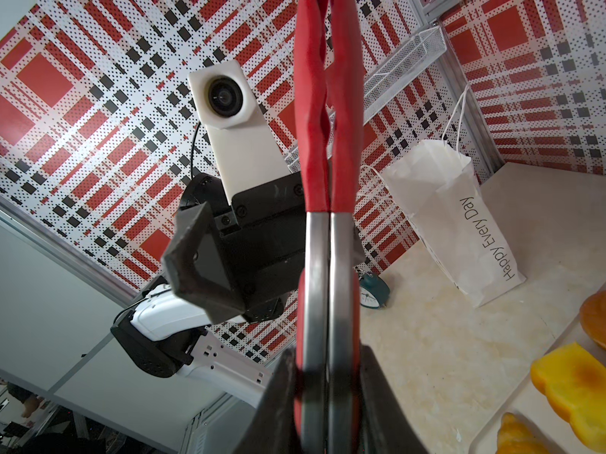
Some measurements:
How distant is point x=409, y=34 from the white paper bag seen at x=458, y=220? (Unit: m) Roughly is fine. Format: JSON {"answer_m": 0.50}
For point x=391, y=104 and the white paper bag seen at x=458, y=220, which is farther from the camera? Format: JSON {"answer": "point x=391, y=104"}
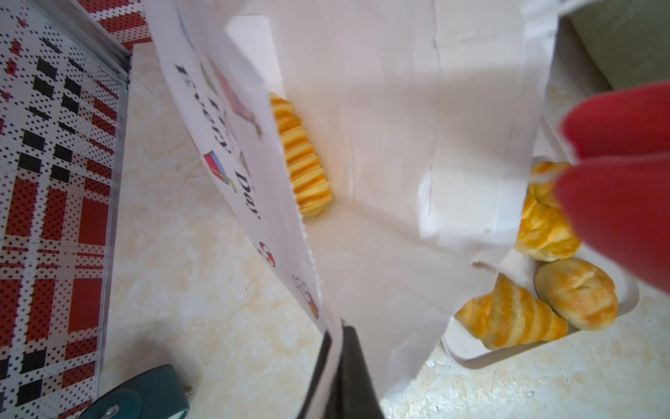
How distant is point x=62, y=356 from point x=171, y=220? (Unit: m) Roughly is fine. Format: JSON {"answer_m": 0.21}
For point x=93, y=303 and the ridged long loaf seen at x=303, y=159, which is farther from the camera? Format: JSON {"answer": "point x=93, y=303"}
